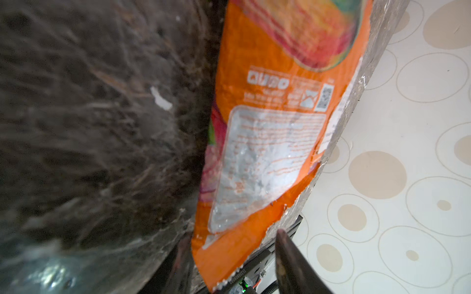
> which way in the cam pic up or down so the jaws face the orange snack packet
up
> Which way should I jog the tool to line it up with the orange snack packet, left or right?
right
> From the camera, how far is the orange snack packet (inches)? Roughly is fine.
2 inches
